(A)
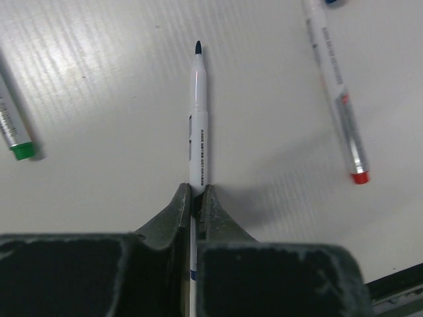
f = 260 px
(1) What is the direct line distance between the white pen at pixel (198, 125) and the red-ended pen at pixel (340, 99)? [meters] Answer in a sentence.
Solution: A straight line from the white pen at pixel (198, 125) to the red-ended pen at pixel (340, 99) would be 0.083m long.
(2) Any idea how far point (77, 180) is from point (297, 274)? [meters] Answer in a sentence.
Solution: The actual distance between point (77, 180) and point (297, 274) is close to 0.144m.
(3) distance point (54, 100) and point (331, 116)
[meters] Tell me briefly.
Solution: Point (331, 116) lies at a distance from point (54, 100) of about 0.155m.
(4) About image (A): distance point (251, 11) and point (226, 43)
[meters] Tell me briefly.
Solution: Measured in 3D, the distance from point (251, 11) to point (226, 43) is 0.021m.
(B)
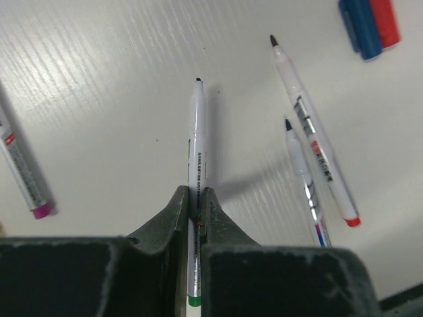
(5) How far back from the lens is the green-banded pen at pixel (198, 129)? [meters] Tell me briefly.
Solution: The depth of the green-banded pen at pixel (198, 129) is 0.142m.
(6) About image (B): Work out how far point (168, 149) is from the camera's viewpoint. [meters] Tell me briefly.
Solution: The z-distance from the camera to point (168, 149) is 0.164m.
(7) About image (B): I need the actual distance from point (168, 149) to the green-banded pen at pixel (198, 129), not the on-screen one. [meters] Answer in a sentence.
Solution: As the crow flies, point (168, 149) to the green-banded pen at pixel (198, 129) is 0.031m.
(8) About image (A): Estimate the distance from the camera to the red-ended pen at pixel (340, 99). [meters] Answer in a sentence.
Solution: The z-distance from the camera to the red-ended pen at pixel (340, 99) is 0.148m.
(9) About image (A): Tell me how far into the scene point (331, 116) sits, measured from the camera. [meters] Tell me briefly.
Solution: The z-distance from the camera to point (331, 116) is 0.149m.
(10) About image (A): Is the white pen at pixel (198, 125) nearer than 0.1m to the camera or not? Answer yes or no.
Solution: No.
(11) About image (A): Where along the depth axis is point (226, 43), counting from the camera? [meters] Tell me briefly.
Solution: In camera coordinates, point (226, 43) has a depth of 0.138m.
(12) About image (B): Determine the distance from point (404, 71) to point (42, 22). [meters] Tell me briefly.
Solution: Measured point to point, point (404, 71) and point (42, 22) are 0.216m apart.
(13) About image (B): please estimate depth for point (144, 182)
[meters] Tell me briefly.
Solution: The depth of point (144, 182) is 0.167m.
